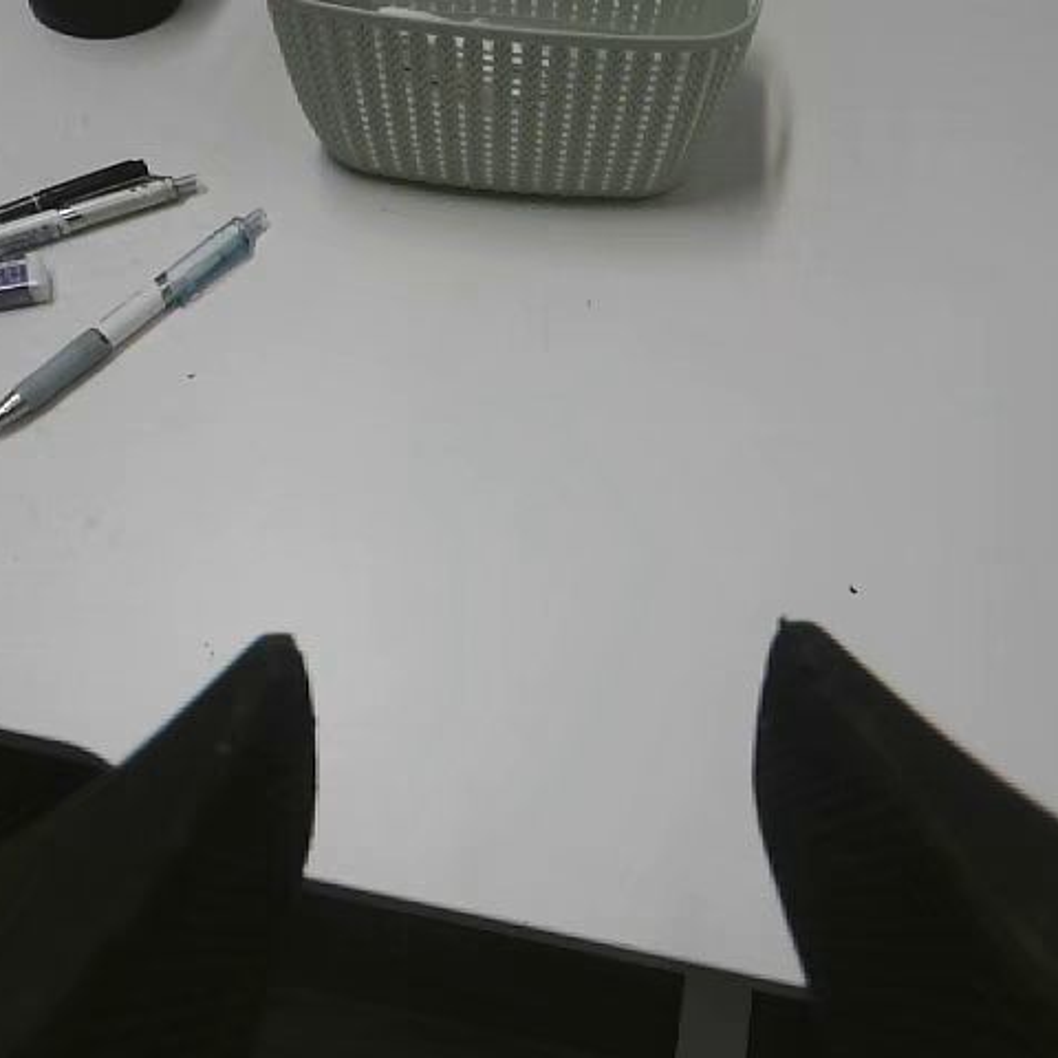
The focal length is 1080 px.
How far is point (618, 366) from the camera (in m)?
0.442
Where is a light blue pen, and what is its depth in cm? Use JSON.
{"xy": [228, 247], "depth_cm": 46.1}
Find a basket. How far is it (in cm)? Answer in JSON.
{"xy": [532, 98], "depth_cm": 43.8}
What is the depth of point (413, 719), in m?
0.354
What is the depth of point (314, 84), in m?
0.454
